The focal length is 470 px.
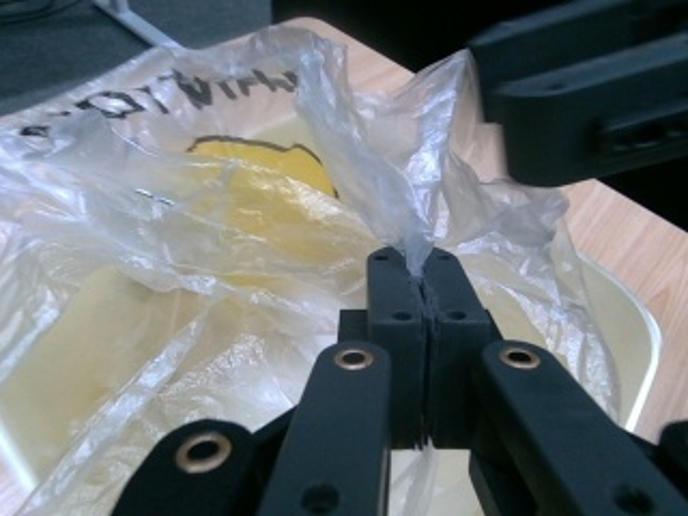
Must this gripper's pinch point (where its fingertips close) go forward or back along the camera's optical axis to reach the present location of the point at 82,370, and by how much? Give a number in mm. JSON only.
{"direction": "forward", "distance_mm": 142}

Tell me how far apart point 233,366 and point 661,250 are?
36.0 centimetres

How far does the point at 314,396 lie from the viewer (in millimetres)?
65

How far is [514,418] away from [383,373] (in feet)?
0.064

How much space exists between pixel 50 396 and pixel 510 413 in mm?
255

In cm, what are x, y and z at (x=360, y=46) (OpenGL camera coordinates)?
(1.9, 24.0, -52.8)

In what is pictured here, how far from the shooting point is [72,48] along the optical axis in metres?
1.559

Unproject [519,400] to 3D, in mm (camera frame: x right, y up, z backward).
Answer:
(24, -19, -62)

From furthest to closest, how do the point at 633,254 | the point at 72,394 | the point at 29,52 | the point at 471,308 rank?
the point at 29,52
the point at 633,254
the point at 72,394
the point at 471,308

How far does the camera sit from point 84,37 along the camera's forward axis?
1.612 metres

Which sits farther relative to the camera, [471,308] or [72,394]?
[72,394]

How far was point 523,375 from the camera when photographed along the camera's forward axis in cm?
6.8

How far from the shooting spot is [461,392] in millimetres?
82

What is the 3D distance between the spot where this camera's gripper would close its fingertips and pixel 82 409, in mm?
211

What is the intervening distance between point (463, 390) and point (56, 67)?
1.784 m

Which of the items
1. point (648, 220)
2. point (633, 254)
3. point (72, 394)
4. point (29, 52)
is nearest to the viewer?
point (72, 394)

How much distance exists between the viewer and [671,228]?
0.401 meters

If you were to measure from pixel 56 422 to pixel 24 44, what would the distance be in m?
1.756

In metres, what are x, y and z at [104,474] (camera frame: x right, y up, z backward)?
(-0.110, -0.099, -0.217)

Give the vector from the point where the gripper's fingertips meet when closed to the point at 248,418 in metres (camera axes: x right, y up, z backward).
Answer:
(-0.061, -0.071, -0.117)

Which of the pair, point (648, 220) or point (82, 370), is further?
point (648, 220)

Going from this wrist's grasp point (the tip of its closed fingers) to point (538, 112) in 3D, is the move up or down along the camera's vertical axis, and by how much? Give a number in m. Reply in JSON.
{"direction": "up", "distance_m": 0.035}

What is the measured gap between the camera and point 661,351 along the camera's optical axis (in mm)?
317

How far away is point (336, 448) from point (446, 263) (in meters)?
0.061

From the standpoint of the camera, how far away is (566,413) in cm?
5.9

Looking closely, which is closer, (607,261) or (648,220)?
(607,261)

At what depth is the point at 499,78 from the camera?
10.3cm
